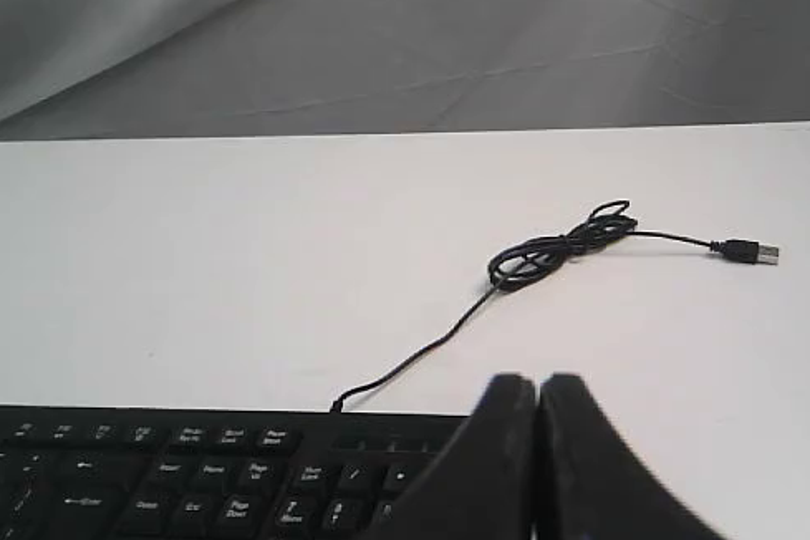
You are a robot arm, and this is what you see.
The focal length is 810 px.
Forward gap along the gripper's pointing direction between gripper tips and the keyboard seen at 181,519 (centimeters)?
About 17.0 cm.
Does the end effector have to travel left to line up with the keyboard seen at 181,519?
Yes
